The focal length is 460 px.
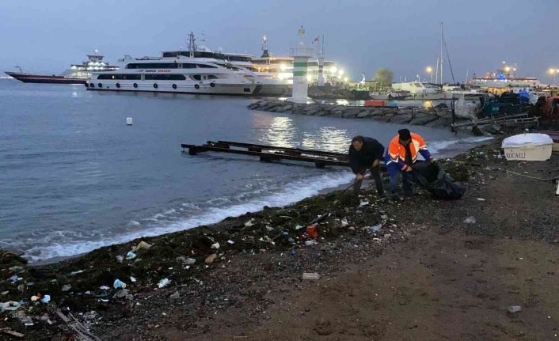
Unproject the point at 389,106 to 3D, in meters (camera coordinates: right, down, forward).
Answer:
(10.68, -6.20, 44.16)

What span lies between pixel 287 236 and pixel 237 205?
427 centimetres

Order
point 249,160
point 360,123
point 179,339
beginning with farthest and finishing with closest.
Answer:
point 360,123 > point 249,160 > point 179,339

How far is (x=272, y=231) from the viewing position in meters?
7.09

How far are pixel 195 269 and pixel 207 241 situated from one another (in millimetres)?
934

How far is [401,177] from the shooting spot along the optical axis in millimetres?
11078

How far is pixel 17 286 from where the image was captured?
504 centimetres

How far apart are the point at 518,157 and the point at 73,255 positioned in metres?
11.9

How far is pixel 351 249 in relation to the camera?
20.2 feet

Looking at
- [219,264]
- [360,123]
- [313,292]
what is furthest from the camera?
[360,123]

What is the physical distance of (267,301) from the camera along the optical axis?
4.63 metres

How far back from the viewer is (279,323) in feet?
13.7

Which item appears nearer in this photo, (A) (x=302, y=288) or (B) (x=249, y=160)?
(A) (x=302, y=288)

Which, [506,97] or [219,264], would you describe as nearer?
[219,264]

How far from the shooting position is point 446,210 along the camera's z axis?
796 centimetres

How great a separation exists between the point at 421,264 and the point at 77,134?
25.9 metres

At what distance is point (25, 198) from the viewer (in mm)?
11570

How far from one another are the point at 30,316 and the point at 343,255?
3.56m

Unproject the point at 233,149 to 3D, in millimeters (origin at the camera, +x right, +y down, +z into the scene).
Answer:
(-1956, -918, 19625)

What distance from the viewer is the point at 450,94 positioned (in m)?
57.0

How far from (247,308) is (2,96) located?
8819 centimetres

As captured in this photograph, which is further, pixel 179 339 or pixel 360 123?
pixel 360 123

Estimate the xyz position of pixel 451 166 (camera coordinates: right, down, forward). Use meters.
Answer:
(4.75, -0.11, 12.61)
